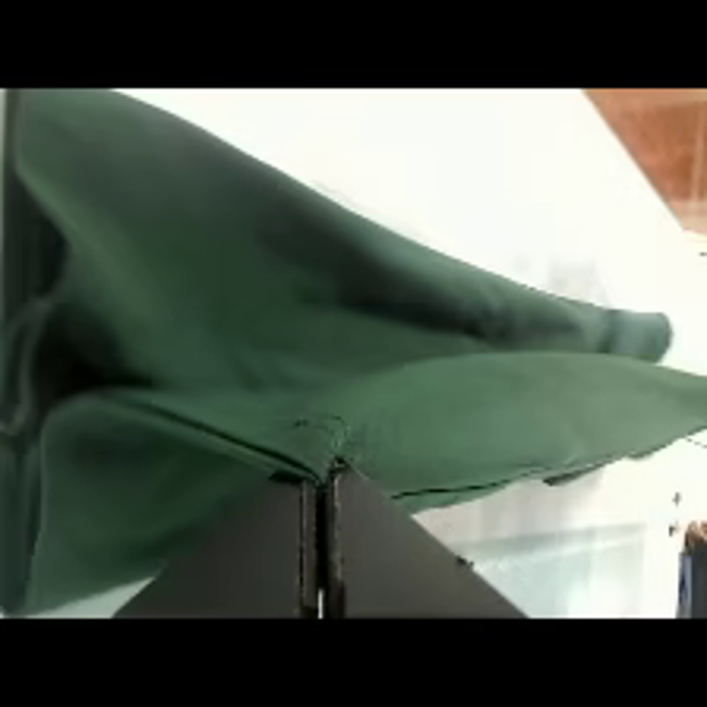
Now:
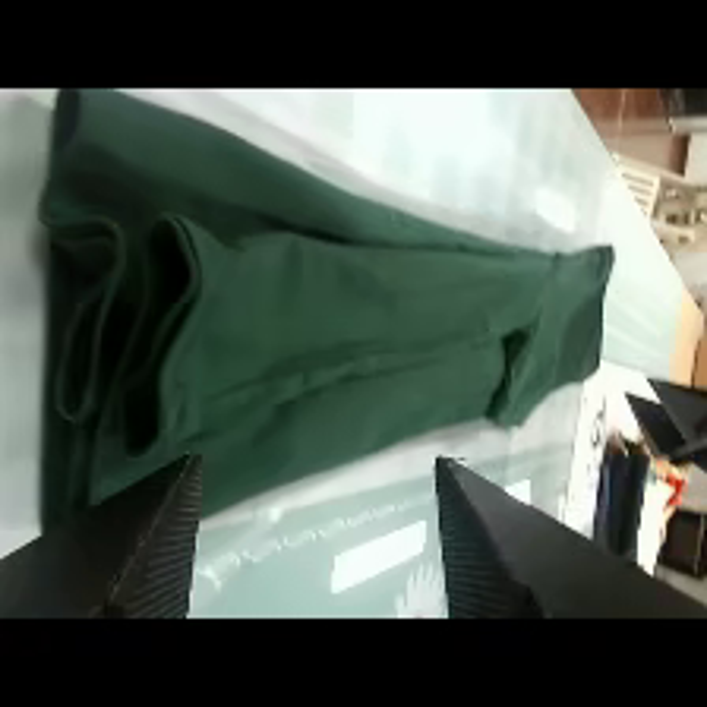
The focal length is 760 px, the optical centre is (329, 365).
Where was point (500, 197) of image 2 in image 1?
[545, 251]
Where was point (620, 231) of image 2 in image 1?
[689, 304]
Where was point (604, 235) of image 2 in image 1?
[670, 305]
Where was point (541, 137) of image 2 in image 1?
[591, 195]
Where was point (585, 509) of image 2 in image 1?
[660, 603]
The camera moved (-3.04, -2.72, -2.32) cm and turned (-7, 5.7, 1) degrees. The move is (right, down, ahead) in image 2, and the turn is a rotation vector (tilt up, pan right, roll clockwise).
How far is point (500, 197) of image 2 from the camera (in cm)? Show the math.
Same point in image 1: (545, 251)
Lens distortion: small
Corrected for the turn = (545, 251) rotated by (7, -5.7, -1) degrees = (467, 154)
Shift in y = 154 − 197 = -43 px
Pixels from centre = 154 − 365 = -211 px
Depth = (focal length × move down − pixels from centre × move ahead) / shift = (760 × (-2.72) − (-211) × (-2.32)) / (-43) = (-2067.2 − 489.52) / (-43) = -2556.72 / (-43) = 59.5 cm
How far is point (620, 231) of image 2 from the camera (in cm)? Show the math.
Same point in image 1: (689, 304)
Lens distortion: small
Corrected for the turn = (689, 304) rotated by (7, -5.7, -1) degrees = (604, 208)
Shift in y = 208 − 231 = -23 px
Pixels from centre = 208 − 365 = -157 px
Depth = (focal length × move down − pixels from centre × move ahead) / shift = (760 × (-2.72) − (-157) × (-2.32)) / (-23) = (-2067.2 − 364.24) / (-23) = -2431.44 / (-23) = 105.7 cm
